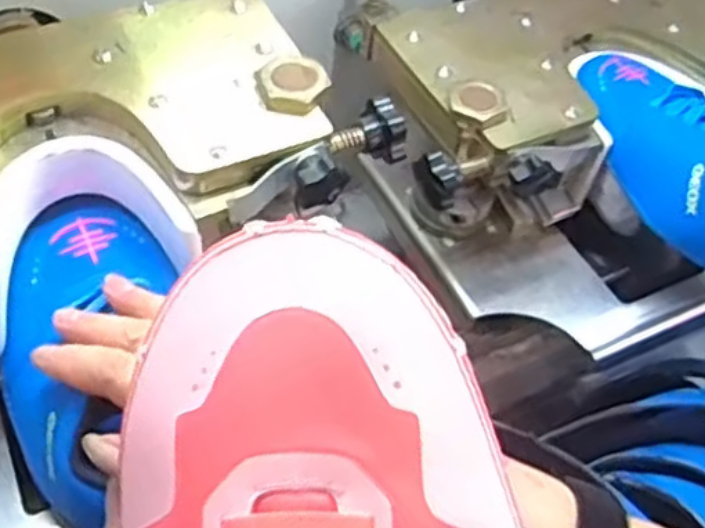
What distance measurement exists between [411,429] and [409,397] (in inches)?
0.43

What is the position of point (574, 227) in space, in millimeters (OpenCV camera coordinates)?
(159, -29, 636)

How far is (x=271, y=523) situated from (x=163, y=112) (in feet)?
0.71

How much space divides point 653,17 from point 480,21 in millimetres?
129

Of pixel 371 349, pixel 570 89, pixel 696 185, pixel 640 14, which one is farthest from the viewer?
pixel 640 14

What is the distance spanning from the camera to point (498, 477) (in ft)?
1.06

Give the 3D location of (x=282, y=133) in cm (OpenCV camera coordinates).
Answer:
(-3.6, -6.7, 42.9)

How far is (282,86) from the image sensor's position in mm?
435

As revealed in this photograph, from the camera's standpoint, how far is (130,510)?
0.34m

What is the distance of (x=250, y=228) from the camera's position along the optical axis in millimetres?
323

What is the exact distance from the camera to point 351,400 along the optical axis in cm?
31.6

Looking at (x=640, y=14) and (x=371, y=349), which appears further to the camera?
(x=640, y=14)

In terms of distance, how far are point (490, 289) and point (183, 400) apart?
11.84 inches

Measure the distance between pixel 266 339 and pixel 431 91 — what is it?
0.929ft

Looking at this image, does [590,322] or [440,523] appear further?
[590,322]

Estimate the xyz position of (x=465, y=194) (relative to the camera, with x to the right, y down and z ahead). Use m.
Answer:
(0.075, -0.049, 0.587)

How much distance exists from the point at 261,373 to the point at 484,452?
3.33 inches

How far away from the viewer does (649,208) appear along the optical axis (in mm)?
539

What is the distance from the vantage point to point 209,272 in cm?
32.2

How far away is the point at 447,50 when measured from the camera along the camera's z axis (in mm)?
575

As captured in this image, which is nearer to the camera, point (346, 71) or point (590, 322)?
point (590, 322)

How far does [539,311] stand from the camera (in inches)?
22.65

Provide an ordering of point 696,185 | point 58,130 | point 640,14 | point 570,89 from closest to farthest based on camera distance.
point 58,130 → point 696,185 → point 570,89 → point 640,14
